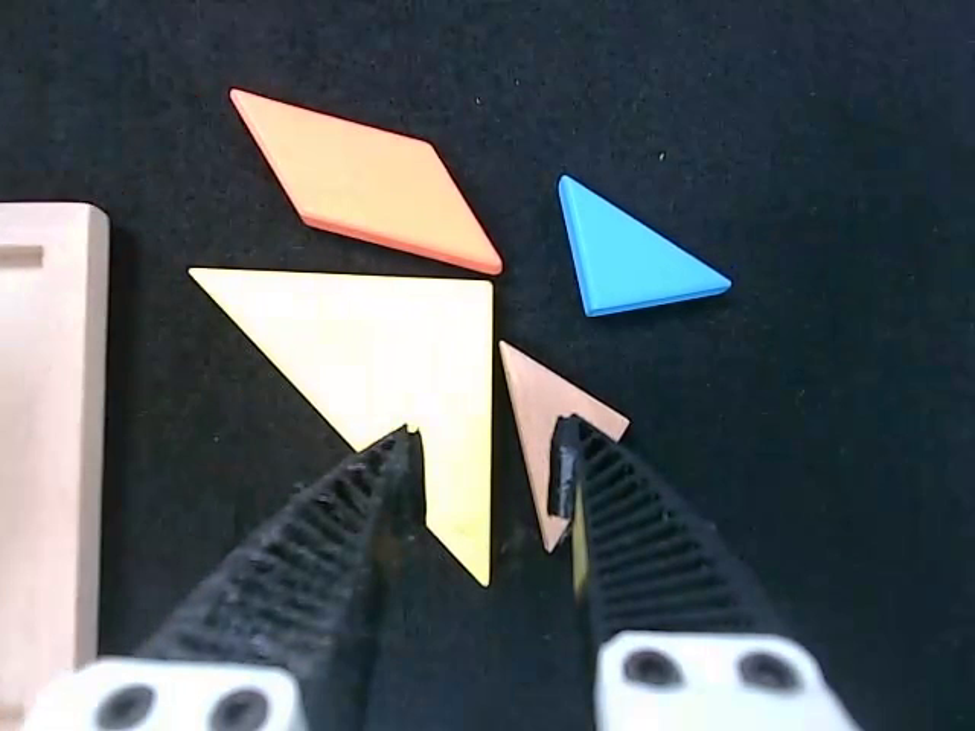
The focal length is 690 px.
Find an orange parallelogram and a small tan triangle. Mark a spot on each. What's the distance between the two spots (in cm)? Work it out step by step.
Orange parallelogram: at (367, 181), depth ≈ 16.5 cm
Small tan triangle: at (541, 402), depth ≈ 15.9 cm
Difference in the image plane ≈ 6.6 cm
Depth difference = 16.5 - 15.9 = 0.6 cm
Straight-line distance = √(difference in the image plane² + depth difference²) = √(6.6² + 0.6²) = 6.6 cm
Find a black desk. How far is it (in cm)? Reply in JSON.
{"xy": [792, 153], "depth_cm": 17.9}
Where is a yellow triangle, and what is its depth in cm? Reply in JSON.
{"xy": [383, 351], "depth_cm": 15.9}
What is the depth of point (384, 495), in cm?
11.1
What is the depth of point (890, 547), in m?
0.165
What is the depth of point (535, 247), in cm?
17.1
